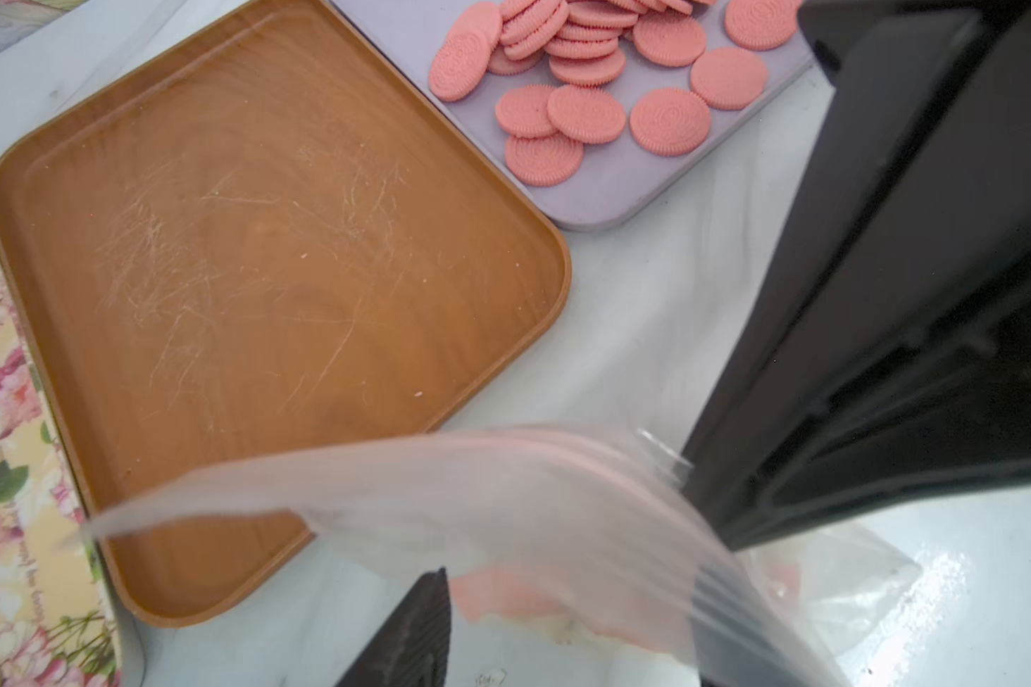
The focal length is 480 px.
### To tow the brown tray at pixel x=282, y=270 closer to the centre of the photo, which side of it should the rope be tied to, left or right?
A) right
B) left
A

### In the picture, is moving to the yellow floral tray at pixel x=15, y=652 from the centre a move towards or away from the left edge?
A) away from
B) towards
B

